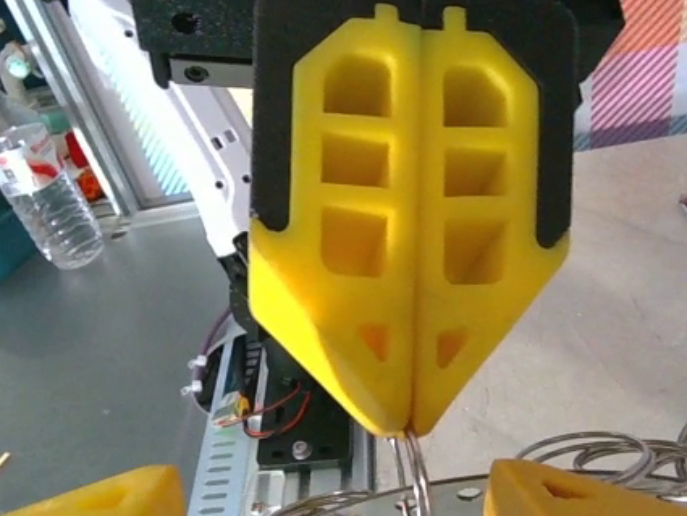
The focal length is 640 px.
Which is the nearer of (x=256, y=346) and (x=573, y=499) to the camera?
(x=573, y=499)

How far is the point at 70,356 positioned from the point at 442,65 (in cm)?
58.4

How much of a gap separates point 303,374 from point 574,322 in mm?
218

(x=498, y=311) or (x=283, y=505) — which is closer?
(x=498, y=311)

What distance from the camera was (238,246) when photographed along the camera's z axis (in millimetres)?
416

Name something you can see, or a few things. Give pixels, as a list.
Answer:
- water bottle (31, 167)
- keyring (411, 481)

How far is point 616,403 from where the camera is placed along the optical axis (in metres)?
0.444

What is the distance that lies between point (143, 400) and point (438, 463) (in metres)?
0.257

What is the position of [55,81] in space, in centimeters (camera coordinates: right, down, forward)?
(-31.6, -19.4, 68.4)

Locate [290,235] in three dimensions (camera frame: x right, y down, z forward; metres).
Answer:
(-0.008, -0.003, 0.095)

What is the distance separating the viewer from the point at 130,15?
39.2 cm

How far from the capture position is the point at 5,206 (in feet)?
2.738

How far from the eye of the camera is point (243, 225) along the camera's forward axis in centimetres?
41.7

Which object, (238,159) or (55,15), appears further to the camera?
(55,15)

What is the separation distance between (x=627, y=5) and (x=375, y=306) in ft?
2.217

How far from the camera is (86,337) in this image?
615mm

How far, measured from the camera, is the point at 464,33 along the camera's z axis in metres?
0.102

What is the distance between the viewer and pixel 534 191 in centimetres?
10.1
